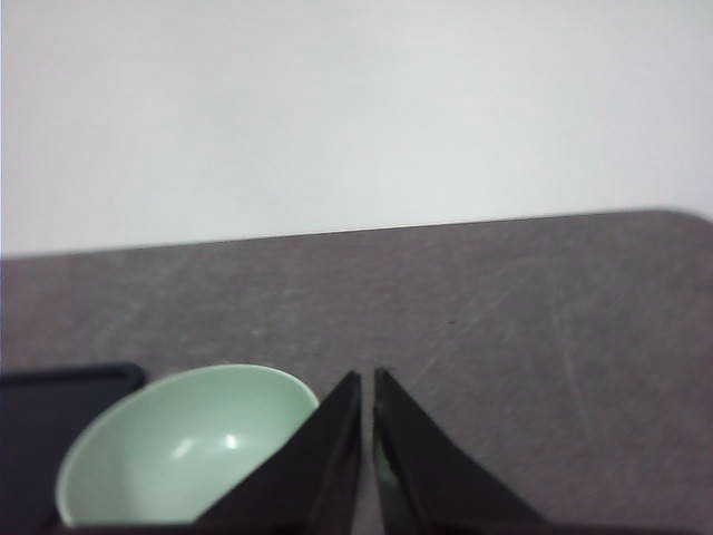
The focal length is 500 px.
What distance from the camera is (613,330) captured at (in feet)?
1.45

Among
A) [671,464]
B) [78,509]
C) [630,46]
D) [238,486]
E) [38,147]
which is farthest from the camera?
[38,147]

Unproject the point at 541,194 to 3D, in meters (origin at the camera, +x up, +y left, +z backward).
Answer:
(0.102, -0.250, -0.719)

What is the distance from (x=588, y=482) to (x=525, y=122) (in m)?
0.50

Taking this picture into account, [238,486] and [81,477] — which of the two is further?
[81,477]

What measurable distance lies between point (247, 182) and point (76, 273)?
10.06 inches

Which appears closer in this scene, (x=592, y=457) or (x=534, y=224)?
(x=592, y=457)

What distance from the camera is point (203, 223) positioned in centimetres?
72.9

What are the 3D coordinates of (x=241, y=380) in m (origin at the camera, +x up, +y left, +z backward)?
(-0.076, 0.083, -0.336)

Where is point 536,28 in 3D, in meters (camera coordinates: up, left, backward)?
(0.290, -0.207, -0.617)

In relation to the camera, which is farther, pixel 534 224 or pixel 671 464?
pixel 534 224

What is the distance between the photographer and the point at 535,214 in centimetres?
73.2

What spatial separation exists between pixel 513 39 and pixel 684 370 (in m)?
0.43

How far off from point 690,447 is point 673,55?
20.86 inches

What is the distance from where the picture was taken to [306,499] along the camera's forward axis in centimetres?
7.2

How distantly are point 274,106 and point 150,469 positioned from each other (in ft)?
1.56

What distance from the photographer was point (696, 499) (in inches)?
10.91

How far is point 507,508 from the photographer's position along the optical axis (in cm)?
6.9

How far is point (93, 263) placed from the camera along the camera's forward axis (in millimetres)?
700

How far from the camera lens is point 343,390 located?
0.368 ft

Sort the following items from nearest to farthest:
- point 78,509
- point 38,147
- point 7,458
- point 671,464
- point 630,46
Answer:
point 78,509 → point 671,464 → point 7,458 → point 630,46 → point 38,147

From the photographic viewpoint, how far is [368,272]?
23.68 inches

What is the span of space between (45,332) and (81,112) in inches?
11.69
